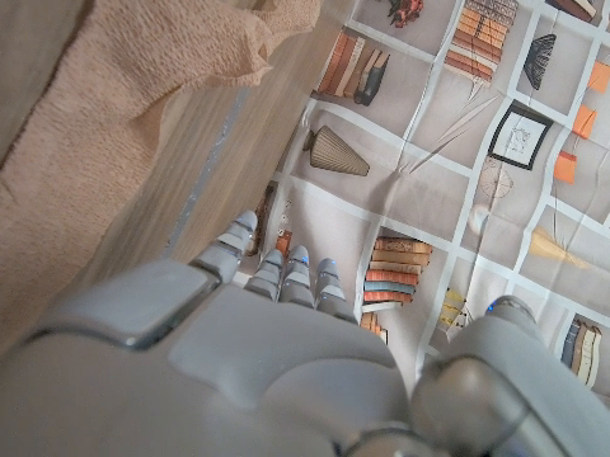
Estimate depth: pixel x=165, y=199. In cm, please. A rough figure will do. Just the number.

23

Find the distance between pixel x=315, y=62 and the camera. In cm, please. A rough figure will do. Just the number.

48

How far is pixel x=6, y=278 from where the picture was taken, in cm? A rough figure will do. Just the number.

13

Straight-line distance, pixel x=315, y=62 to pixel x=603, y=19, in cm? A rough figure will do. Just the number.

61

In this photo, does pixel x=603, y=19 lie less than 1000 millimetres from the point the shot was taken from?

Yep.

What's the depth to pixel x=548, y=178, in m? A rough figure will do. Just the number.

0.53

